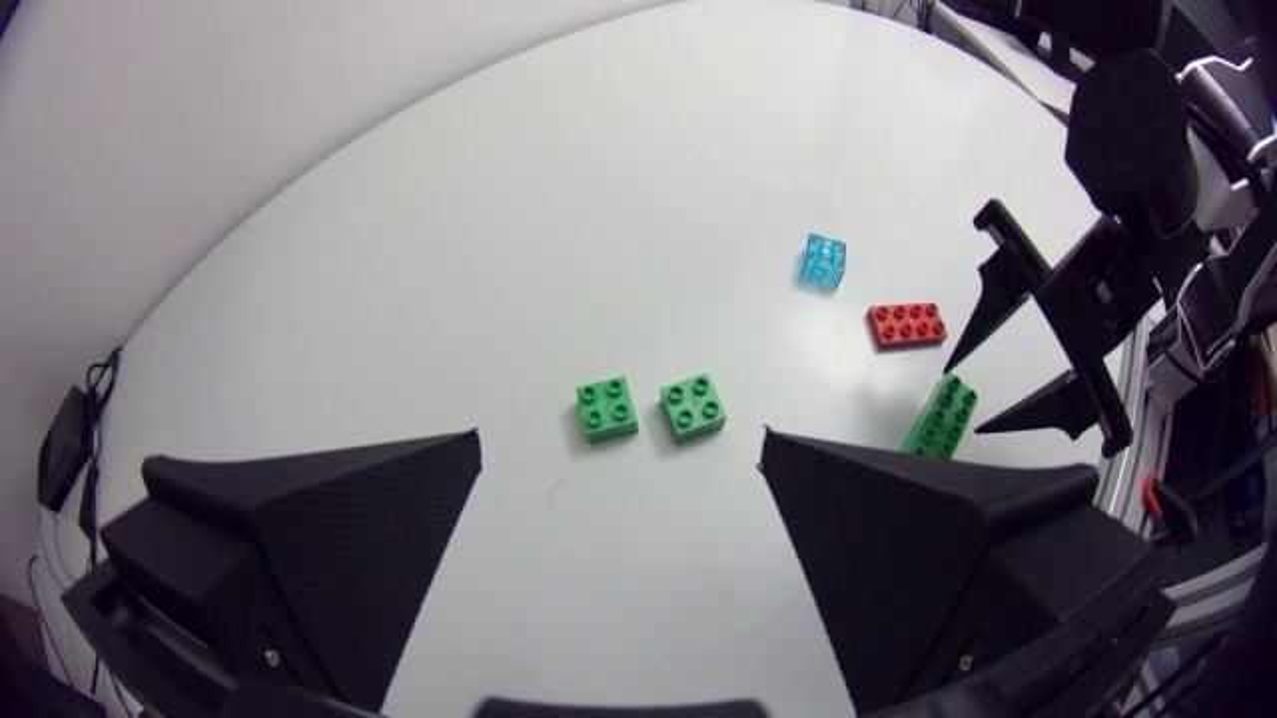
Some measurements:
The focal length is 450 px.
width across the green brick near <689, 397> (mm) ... 31
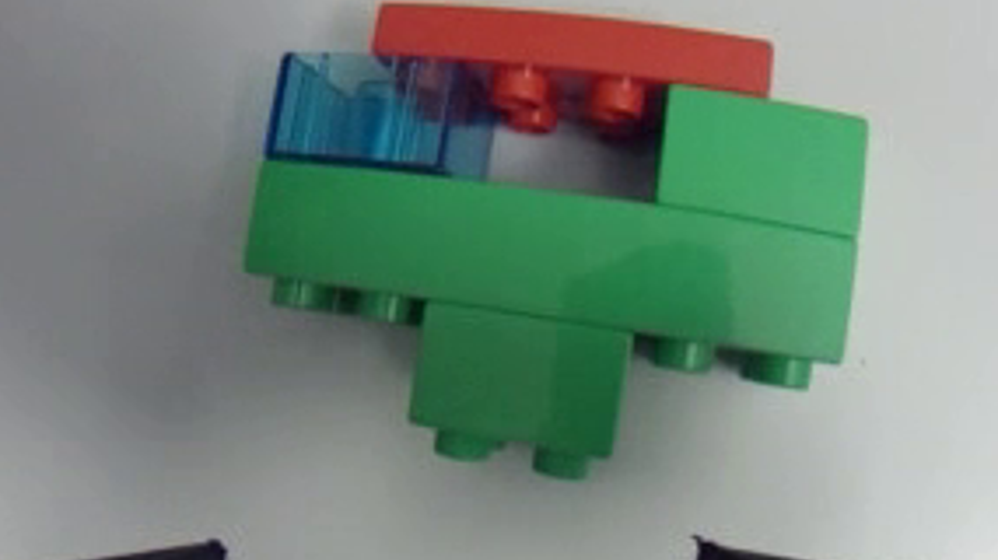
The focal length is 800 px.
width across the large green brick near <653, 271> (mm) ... 18
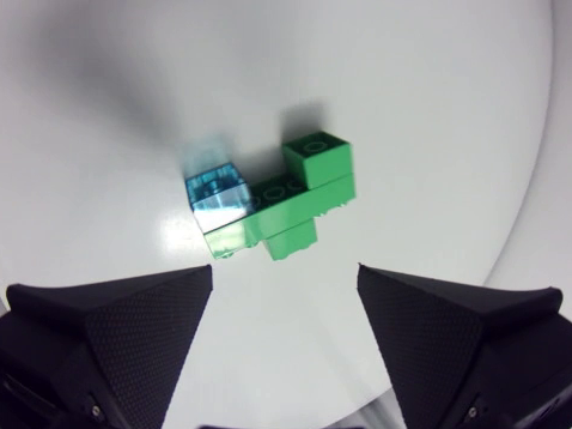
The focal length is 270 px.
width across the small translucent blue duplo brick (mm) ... 30
